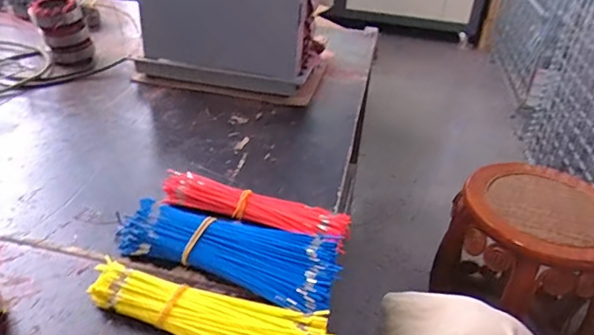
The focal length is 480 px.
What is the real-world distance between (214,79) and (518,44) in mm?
1612

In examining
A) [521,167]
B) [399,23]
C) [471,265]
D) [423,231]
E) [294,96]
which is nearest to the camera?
[294,96]

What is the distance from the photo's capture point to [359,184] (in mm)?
1581

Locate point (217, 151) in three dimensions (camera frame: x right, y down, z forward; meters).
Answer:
(-0.121, -0.024, 0.732)

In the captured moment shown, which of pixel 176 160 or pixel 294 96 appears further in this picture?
pixel 294 96

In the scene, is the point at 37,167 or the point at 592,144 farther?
the point at 592,144

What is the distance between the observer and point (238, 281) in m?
0.507

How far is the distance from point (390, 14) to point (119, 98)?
2195 millimetres

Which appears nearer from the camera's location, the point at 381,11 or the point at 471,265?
the point at 471,265

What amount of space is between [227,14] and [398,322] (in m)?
0.612

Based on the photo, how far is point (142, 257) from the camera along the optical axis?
53.4 centimetres

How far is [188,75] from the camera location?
0.916 m

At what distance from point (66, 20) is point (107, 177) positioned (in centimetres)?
39.9

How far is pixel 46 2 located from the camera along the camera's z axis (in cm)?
91.4

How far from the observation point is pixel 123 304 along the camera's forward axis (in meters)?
0.465

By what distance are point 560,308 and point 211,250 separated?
0.902 m

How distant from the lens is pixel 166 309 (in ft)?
1.508

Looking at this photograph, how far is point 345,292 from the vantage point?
1.212m

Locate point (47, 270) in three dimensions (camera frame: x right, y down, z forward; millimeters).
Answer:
(-267, 110, 514)

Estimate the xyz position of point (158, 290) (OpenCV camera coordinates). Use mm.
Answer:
(-137, 121, 474)

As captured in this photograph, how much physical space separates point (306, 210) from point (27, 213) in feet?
1.121

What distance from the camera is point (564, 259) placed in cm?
85.5

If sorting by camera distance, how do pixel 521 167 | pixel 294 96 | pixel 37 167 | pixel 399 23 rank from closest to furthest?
1. pixel 37 167
2. pixel 294 96
3. pixel 521 167
4. pixel 399 23
